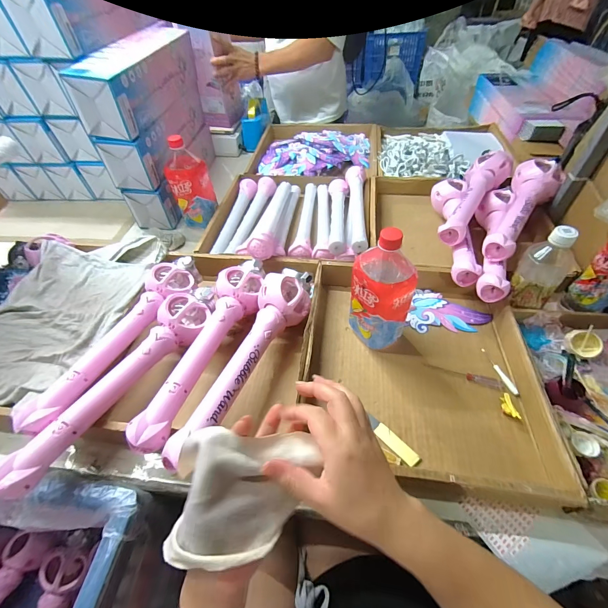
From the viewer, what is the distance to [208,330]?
1.597 feet

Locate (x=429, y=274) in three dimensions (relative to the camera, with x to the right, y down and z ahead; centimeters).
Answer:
(25.3, -5.9, 60.5)

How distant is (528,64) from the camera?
112.3cm

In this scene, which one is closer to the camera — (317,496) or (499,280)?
(317,496)

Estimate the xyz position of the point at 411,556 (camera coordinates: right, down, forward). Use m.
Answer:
(0.085, 0.200, 0.238)

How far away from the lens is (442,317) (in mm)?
567

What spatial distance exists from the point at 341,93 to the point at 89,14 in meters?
0.80

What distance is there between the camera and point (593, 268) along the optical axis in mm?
480

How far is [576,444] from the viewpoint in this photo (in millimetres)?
411

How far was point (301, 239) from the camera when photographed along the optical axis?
68.1 centimetres

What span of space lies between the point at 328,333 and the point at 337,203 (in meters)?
0.36

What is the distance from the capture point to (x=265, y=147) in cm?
99.1

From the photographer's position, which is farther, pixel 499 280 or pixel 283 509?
pixel 499 280

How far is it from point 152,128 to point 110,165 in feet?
0.42

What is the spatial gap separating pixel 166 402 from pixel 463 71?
199.7 centimetres

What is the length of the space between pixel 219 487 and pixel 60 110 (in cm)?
93.3

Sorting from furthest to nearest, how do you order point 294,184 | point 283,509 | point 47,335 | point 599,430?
point 294,184 > point 47,335 > point 599,430 > point 283,509

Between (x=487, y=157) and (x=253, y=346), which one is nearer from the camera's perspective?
(x=253, y=346)

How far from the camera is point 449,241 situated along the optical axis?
22.86 inches

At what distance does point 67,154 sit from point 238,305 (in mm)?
716

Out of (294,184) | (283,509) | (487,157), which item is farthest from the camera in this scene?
(294,184)

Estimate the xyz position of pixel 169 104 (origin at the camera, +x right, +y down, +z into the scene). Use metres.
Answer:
(-0.332, -0.495, 0.742)

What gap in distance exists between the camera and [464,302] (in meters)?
0.59
